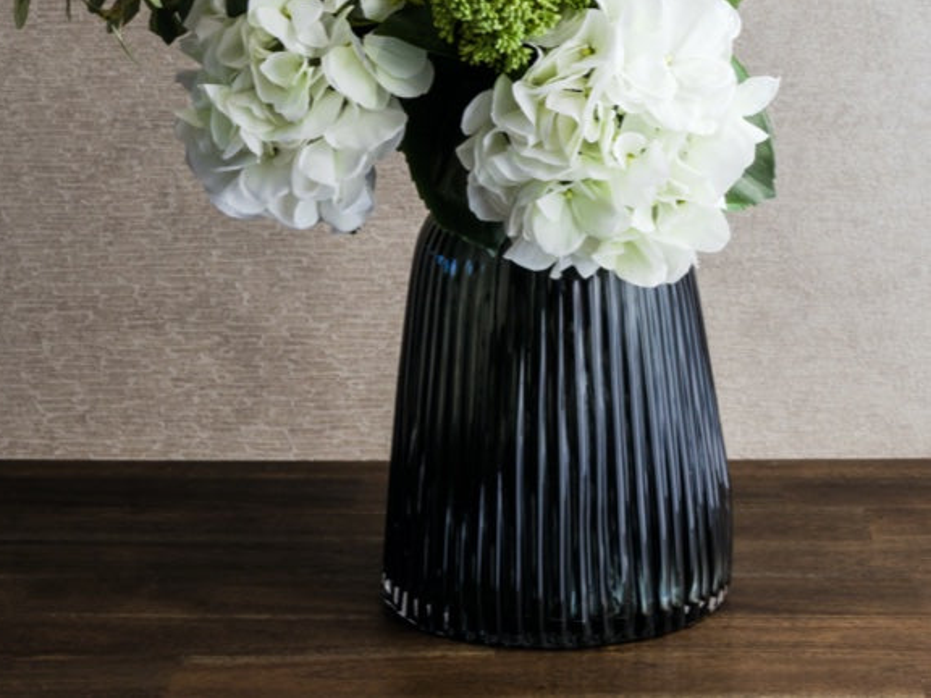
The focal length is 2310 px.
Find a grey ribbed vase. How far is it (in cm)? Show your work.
Pixel: (551, 456)
Opposite edges: (506, 262), (597, 643)
Size in pixels = sqrt((597 - 506)^2 + (643 - 262)^2) = 392 px
Physical size: about 19.8 cm
Depth = focal length * physical size / size in pixels = 2310 * 19.8 / 392 = 116.7 cm
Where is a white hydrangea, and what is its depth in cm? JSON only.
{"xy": [619, 128], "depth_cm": 105.6}
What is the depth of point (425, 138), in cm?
112.4
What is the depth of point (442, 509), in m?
1.173
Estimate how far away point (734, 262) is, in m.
1.525
